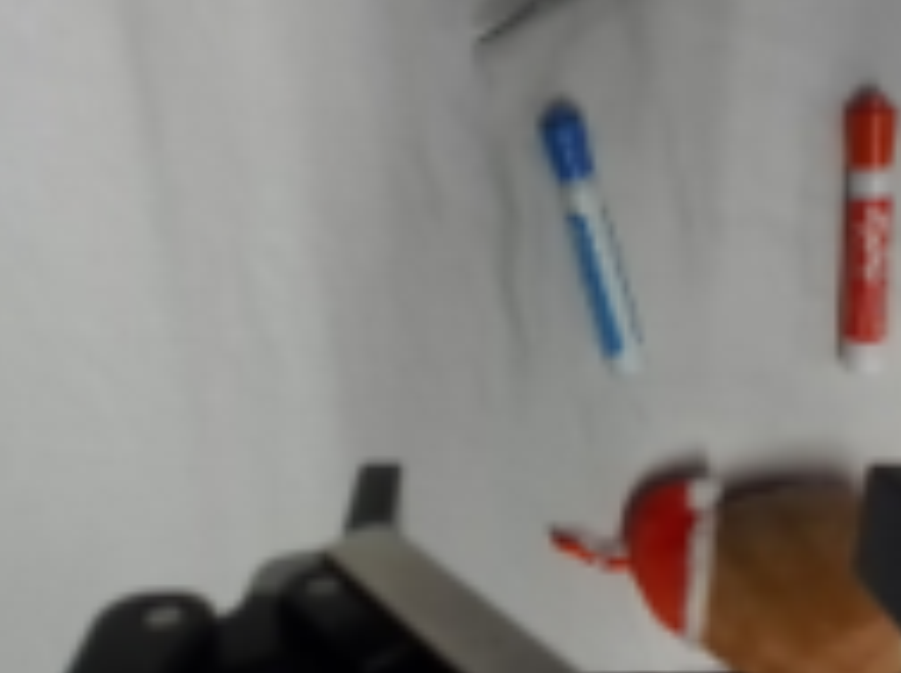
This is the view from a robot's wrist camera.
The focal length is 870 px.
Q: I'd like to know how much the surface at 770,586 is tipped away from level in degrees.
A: 47
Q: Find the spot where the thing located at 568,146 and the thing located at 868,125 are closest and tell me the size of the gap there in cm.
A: 9.3
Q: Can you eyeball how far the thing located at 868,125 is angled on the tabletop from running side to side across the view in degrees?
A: 83
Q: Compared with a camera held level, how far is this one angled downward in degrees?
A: 69
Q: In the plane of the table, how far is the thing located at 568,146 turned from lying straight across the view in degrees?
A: 72
